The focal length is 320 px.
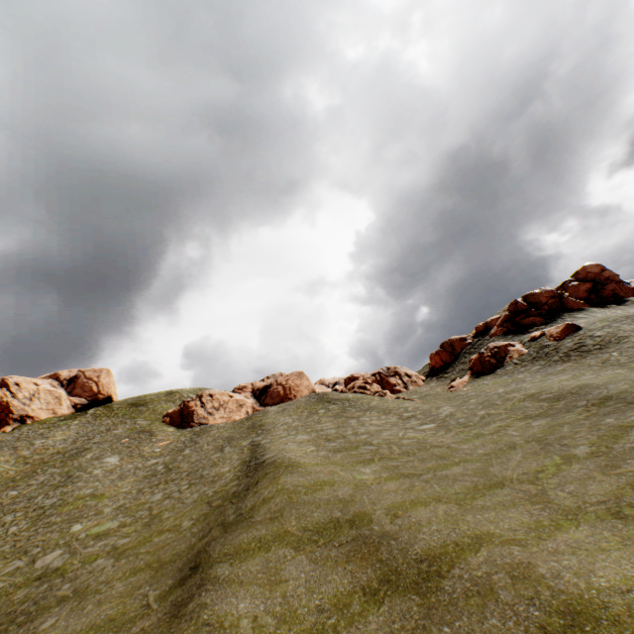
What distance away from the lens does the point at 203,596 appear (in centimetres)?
952

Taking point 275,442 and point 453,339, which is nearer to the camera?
point 275,442

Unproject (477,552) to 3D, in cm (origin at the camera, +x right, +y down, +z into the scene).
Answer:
(443, 647, 872)

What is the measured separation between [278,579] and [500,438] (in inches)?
542

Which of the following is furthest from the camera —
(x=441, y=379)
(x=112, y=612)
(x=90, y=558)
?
(x=441, y=379)

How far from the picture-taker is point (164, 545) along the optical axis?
1534 cm

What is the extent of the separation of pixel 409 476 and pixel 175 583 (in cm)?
1038

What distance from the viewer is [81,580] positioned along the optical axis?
14.5m

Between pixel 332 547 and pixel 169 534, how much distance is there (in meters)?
10.3

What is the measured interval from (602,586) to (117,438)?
2015 inches

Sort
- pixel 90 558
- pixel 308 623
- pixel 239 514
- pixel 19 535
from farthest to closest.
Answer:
pixel 19 535
pixel 90 558
pixel 239 514
pixel 308 623

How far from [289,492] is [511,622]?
9897 mm

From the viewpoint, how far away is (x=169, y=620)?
369 inches

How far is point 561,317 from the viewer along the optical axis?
39188mm

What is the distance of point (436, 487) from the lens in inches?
527

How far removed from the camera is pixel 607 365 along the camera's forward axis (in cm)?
2369

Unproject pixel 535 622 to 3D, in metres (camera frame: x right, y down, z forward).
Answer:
(4.42, 6.19, 6.42)

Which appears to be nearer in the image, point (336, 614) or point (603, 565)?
point (603, 565)

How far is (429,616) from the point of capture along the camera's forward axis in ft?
24.3

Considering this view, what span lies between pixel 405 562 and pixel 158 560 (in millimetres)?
11327

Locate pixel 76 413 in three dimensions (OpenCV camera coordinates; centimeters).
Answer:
(-4649, 1869, 6134)

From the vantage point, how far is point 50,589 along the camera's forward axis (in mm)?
14523

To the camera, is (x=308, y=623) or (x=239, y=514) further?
(x=239, y=514)
